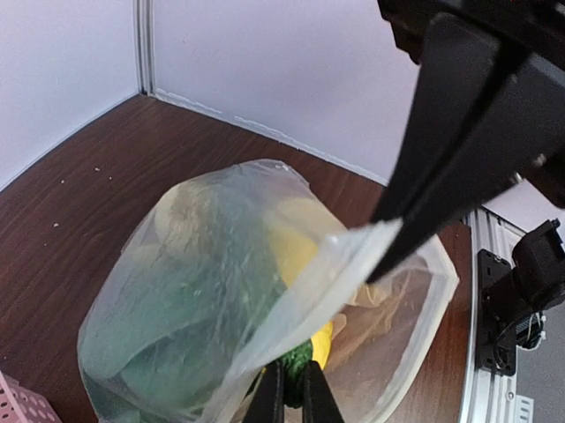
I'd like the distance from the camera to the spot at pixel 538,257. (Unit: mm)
246 mm

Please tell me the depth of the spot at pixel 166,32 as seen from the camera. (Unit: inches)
18.9 in

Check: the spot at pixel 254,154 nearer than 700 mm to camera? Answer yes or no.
yes

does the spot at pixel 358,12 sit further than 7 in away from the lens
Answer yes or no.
yes

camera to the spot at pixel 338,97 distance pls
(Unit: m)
0.462 m

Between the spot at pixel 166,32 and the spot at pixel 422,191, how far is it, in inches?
24.5 in

